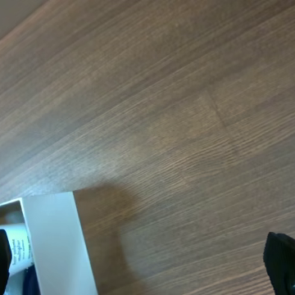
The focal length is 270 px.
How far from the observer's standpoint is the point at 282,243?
3.35 inches

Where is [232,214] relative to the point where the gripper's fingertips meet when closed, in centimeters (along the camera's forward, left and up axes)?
(23.2, -10.5, -4.7)

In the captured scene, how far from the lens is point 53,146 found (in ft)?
1.38

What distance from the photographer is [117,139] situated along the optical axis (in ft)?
1.26

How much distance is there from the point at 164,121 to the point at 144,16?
16.1cm

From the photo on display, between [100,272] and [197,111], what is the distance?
0.863 ft

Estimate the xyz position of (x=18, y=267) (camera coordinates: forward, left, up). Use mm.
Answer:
(289, 142, -132)

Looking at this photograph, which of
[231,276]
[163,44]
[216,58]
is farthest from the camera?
[163,44]

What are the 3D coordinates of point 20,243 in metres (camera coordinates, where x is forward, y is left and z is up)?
(0.291, 0.141, -0.107)

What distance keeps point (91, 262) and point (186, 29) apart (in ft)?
1.17

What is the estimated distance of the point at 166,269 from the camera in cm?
34.7

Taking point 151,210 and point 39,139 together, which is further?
point 39,139

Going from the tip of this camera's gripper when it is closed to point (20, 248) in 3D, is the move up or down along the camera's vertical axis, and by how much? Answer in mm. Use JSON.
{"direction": "down", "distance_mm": 77}

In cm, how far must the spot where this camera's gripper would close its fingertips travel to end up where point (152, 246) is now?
27.8

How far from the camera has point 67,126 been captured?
41.4 cm

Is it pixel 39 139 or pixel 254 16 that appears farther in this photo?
pixel 39 139

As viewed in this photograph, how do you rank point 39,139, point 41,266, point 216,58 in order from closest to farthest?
point 41,266, point 216,58, point 39,139

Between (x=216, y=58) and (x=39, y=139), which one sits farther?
(x=39, y=139)

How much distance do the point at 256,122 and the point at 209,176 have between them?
0.09 meters

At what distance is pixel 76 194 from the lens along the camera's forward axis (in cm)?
39.9

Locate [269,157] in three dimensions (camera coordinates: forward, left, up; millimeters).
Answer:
(320, -147, -12)

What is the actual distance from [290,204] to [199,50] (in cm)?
22.4

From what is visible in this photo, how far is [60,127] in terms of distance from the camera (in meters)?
0.42

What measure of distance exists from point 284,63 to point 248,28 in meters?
0.07

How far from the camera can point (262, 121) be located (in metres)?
0.33

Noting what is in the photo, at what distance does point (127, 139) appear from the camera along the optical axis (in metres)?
0.38

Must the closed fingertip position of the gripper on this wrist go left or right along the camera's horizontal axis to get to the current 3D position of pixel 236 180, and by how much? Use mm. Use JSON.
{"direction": "right", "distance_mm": 111}
